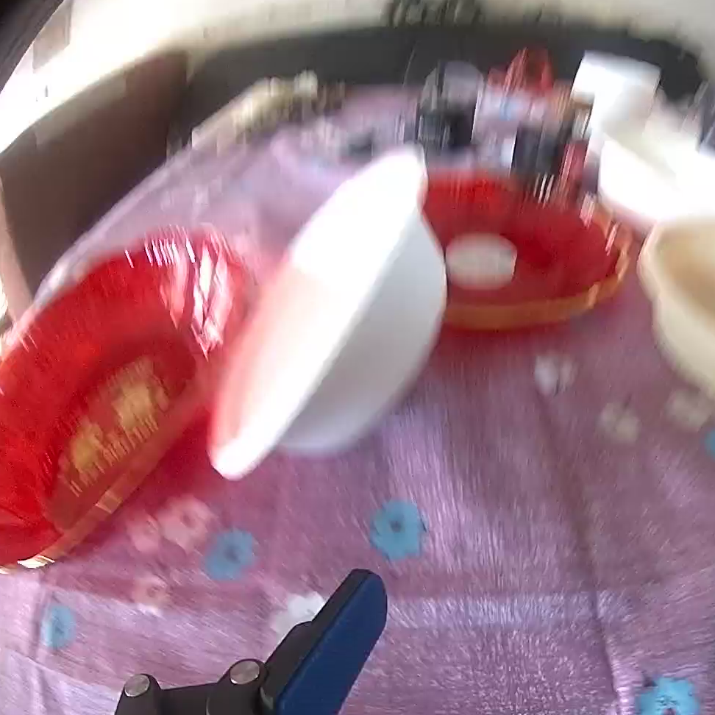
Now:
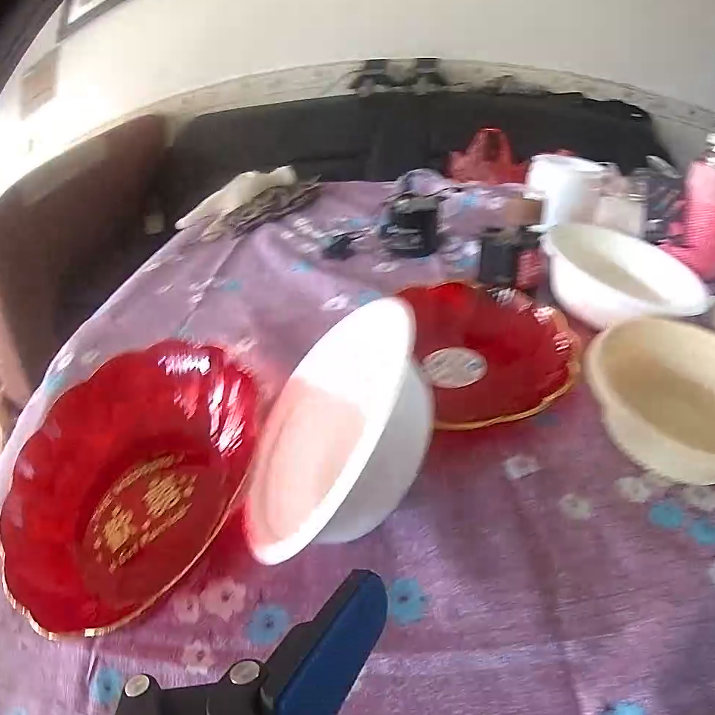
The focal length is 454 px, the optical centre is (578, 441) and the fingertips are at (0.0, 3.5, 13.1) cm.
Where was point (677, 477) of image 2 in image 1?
out of view
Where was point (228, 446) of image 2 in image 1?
[210, 345]
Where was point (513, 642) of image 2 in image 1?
[531, 590]
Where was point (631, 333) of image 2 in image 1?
[687, 238]
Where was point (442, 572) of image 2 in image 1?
[446, 494]
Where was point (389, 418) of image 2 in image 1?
[382, 287]
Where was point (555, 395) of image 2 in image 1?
[598, 298]
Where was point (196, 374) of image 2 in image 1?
[183, 262]
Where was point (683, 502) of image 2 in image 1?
out of view
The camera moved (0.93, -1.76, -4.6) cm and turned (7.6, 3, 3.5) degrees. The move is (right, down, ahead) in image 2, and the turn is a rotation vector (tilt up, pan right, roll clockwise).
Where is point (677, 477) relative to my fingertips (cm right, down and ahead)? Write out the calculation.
In image 1: out of view, so can't triangulate
Depth by eye ≈ 25.7 cm
Right of the camera = (x − centre x) × depth / focal length = (677 − 578) × 25.7 / 454 = 5.6 cm
Down from the camera = (y − centre y) × depth / focal length = (477 − 441) × 25.7 / 454 = 2.0 cm
Offset = (right, down, depth) − fingertips = (5.6, 2.0, 25.7) − (0.0, 3.5, 13.1) = (5.6, -1.5, 12.6) cm
Would the fingertips close on that exact spot? no
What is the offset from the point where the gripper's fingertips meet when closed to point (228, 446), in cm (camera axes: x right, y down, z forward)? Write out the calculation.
In image 1: (210, 345)
Lens distortion: too large to triangulate
Depth by eye ≈ 18.3 cm
Right of the camera ≈ -18.1 cm
Down from the camera ≈ 0.3 cm
Offset = (right, down, depth) − fingertips = (-18.1, 0.3, 18.3) − (0.0, 3.5, 13.1) = (-18.1, -3.2, 5.2) cm
Would the fingertips close on that exact spot? no
